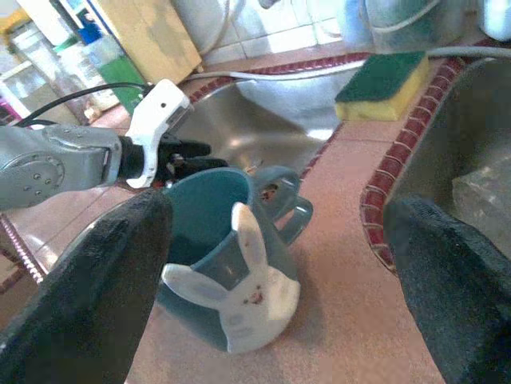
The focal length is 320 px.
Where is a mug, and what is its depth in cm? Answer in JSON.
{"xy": [229, 272], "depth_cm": 14.7}
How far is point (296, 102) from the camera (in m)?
0.594
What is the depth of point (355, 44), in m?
0.477
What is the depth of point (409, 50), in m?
0.368
